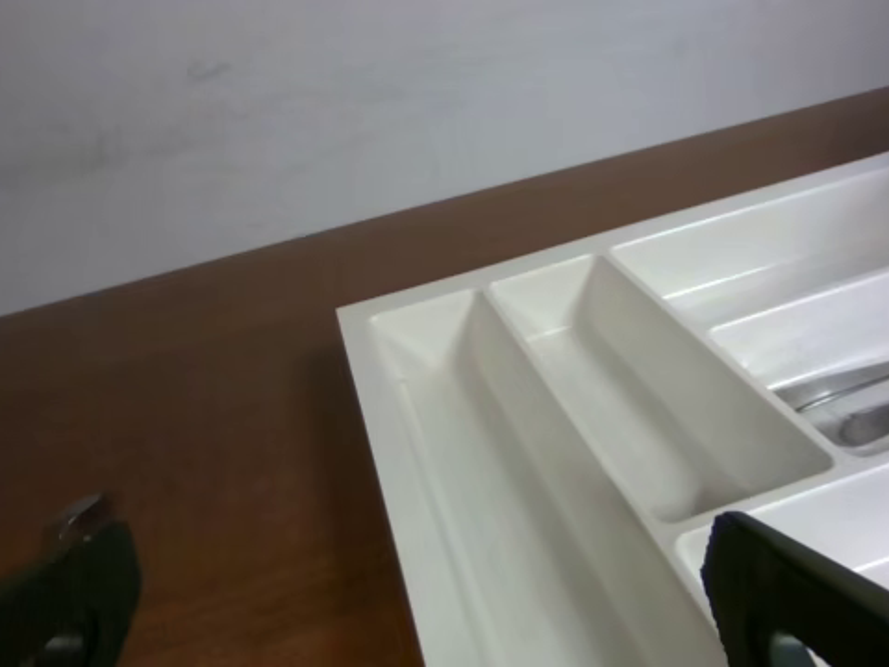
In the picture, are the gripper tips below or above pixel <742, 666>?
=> Above
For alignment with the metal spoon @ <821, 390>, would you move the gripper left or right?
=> Right
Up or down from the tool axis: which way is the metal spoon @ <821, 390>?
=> Down
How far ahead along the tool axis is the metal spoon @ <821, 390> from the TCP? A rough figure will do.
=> Roughly 0.20m
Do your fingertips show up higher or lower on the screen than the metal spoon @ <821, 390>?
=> Lower
